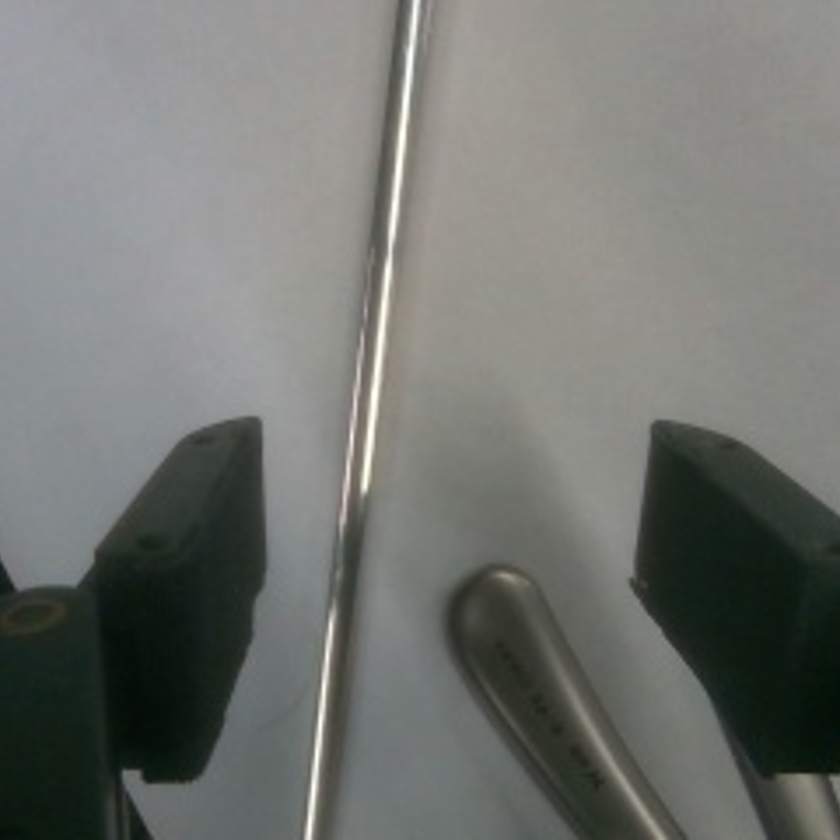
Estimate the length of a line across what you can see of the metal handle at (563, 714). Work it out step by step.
Physical span ≈ 1.6 cm
Endpoints: (512, 744), (593, 697)
Span in the image = sqrt((593 - 512)^2 + (744 - 697)^2) = 94 px
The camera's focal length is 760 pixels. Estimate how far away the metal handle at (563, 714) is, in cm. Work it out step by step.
Depth = focal length * physical span / span in the image = 760 * 1.6 / 94 = 12.9 cm
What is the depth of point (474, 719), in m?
0.133
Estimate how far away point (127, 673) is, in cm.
6.9
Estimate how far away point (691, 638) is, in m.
0.087
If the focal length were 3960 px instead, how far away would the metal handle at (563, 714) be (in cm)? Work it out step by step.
Depth = focal length * physical span / span in the image = 3960 * 1.6 / 94 = 67.4 cm
